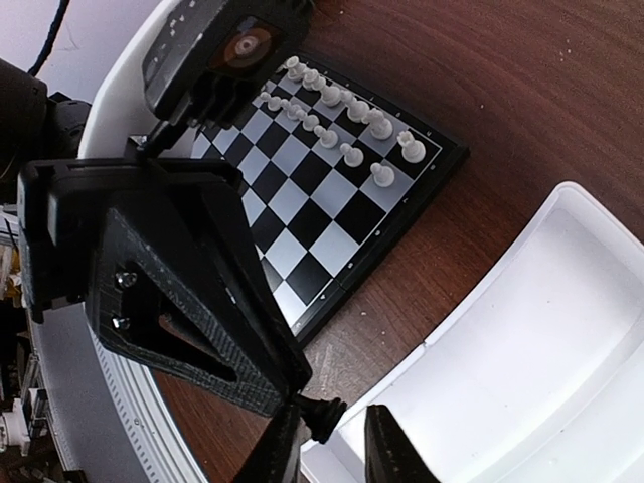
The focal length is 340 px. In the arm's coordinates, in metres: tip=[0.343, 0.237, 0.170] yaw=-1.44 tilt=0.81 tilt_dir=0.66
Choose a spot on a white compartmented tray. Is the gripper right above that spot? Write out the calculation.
White compartmented tray: at (524, 353)
Going straight down, the gripper lands at: (332, 421)
Gap right in the image ≈ 0.065 m
Gap up in the image ≈ 0.004 m
Image right, in the arm's axes = (cos(yaw), sin(yaw)) = (cos(-1.44), sin(-1.44)) = (0.130, -0.991)
Image up, in the arm's axes = (-sin(yaw), cos(yaw)) = (0.991, 0.130)
Move = gap right × image right + gap up × image up = 0.065 × (0.130, -0.991) + 0.004 × (0.991, 0.130) = (0.012, -0.064) m
Target = tip + move = (0.343, 0.237) + (0.012, -0.064) = (0.355, 0.173) m
Distance to move = √(0.012² + (-0.064)²) = 0.065 m
Lined up (within 0.02 m)? 0.065 ≥ 0.02, so no
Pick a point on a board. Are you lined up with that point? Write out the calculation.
Board: at (331, 201)
Going straight down, the gripper lands at: (332, 421)
Gap right in the image ≈ -0.070 m
Gap up in the image ≈ 0.129 m
Image right, in the arm's axes = (cos(yaw), sin(yaw)) = (cos(-1.44), sin(-1.44)) = (0.130, -0.991)
Image up, in the arm's axes = (-sin(yaw), cos(yaw)) = (0.991, 0.130)
Move = gap right × image right + gap up × image up = -0.070 × (0.130, -0.991) + 0.129 × (0.991, 0.130) = (0.119, 0.086) m
Target = tip + move = (0.343, 0.237) + (0.119, 0.086) = (0.462, 0.323) m
Distance to move = √(0.119² + 0.086²) = 0.147 m
Lined up (within 0.02 m)? 0.147 ≥ 0.02, so no
